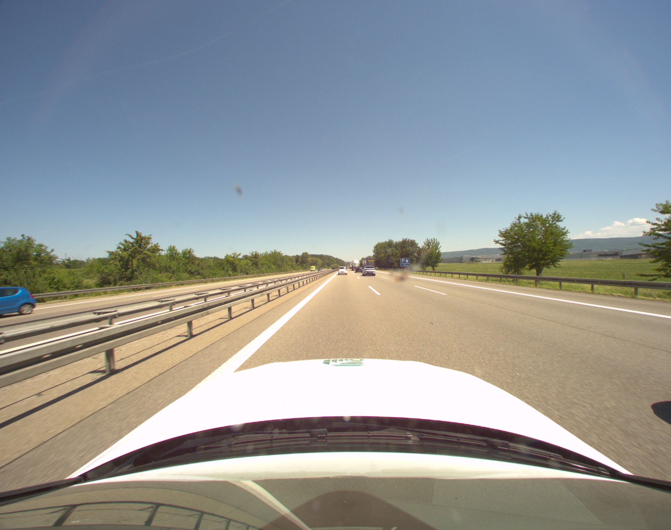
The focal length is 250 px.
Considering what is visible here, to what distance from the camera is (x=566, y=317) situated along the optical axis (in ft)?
23.4

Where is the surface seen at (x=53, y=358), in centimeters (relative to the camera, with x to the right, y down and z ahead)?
(-325, 106, 285)

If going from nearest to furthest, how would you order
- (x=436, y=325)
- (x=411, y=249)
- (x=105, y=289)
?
(x=436, y=325) < (x=105, y=289) < (x=411, y=249)

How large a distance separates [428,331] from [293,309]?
493 cm

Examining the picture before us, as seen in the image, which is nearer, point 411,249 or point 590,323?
point 590,323

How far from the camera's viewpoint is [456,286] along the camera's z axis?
1850 cm

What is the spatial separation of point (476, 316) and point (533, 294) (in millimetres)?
7766

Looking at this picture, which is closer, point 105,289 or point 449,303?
point 449,303

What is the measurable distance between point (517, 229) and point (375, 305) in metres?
23.1

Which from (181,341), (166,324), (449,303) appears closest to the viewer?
(166,324)

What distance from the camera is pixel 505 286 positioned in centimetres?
1741

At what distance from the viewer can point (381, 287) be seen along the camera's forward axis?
1768cm

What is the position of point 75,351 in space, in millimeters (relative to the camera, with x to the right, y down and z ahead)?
(-3243, 1062, 3078)

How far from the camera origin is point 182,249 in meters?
43.6

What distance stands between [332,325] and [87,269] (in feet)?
105

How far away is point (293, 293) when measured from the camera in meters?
14.8

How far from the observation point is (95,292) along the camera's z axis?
2262 cm

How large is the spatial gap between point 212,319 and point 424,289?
12.4 m

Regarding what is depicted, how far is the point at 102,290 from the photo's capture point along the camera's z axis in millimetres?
23291

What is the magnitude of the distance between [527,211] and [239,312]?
90.0 feet

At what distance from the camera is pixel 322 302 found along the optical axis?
10.7 metres

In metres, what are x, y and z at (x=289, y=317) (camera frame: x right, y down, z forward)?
(-1.61, 1.69, 7.92)

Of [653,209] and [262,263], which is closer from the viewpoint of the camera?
[653,209]
